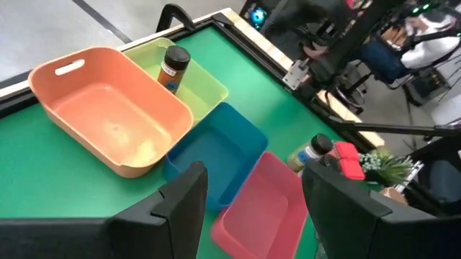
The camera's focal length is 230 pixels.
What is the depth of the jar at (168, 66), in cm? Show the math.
Actual span ≈ 4.3 cm
Edge pixels: (161, 63), (183, 73)
Apparent span = sqrt((183 - 161)^2 + (73 - 63)^2) = 24 px
Distance from the camera = focal length * actual span / apparent span = 230 * 4.3 / 24 = 41.2 cm
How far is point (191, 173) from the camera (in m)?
0.090
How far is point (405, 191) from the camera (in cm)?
72.2
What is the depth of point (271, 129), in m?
0.597
